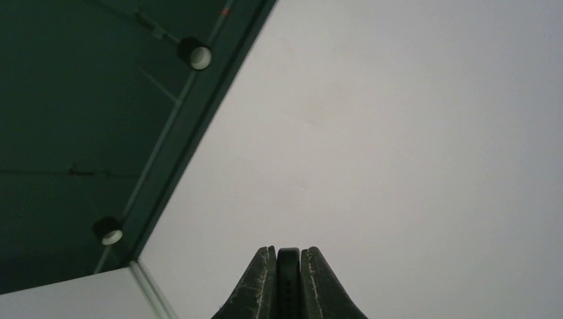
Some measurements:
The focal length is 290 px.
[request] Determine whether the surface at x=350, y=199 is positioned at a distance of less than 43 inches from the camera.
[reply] yes
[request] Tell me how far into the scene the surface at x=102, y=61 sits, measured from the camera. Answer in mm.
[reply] 1868 millimeters
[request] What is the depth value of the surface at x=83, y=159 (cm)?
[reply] 206.6 centimeters
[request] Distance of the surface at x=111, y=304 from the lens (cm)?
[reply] 67.2 centimeters
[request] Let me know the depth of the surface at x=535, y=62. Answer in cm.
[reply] 39.6 centimeters
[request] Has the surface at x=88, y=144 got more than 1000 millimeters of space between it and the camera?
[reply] yes
